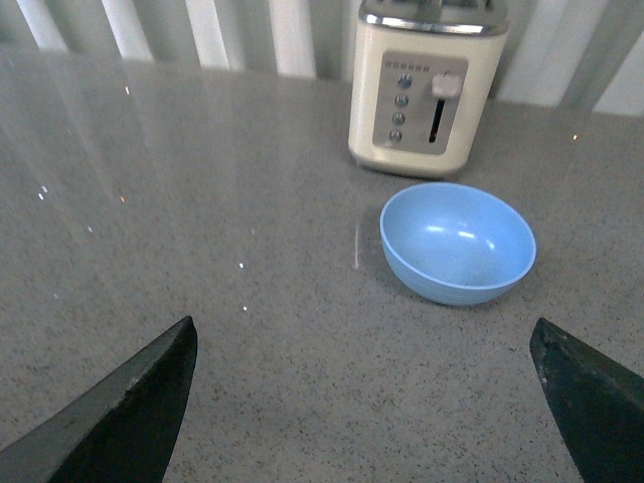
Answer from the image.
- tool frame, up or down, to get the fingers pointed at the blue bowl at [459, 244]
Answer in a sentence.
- The gripper should go down.
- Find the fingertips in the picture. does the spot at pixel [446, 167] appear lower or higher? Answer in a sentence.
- In the picture, the spot at pixel [446, 167] appears higher than the fingertips.
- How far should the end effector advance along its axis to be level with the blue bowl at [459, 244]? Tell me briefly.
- Roughly 10.8 inches ahead of the tips.
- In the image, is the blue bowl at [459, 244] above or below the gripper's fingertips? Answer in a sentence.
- The blue bowl at [459, 244] appears above the gripper's fingertips in the image.
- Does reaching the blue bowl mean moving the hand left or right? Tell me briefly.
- Right, no doubt.
